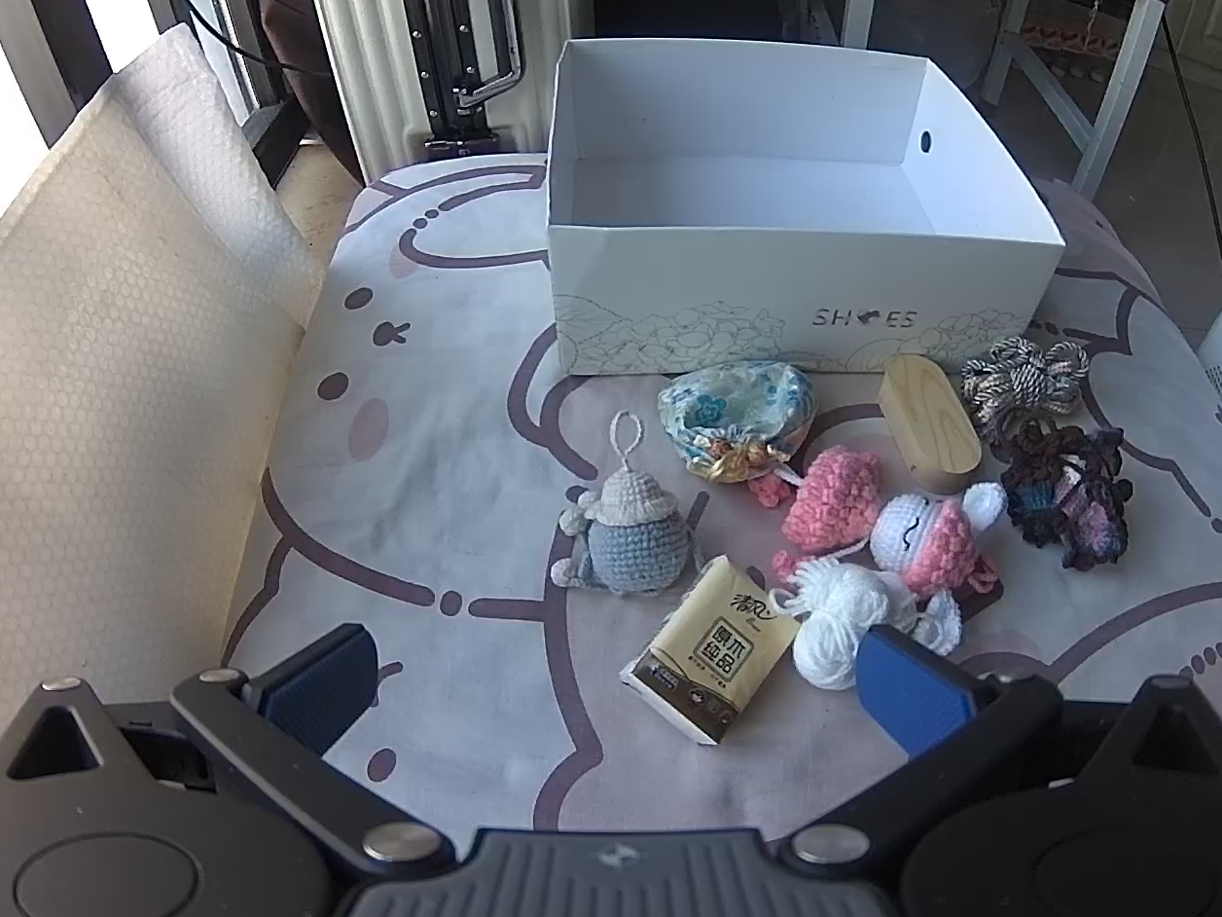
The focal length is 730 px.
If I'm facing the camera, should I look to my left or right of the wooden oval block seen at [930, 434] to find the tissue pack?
right
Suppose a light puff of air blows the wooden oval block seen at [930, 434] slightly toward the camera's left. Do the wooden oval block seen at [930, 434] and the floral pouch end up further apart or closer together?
closer together
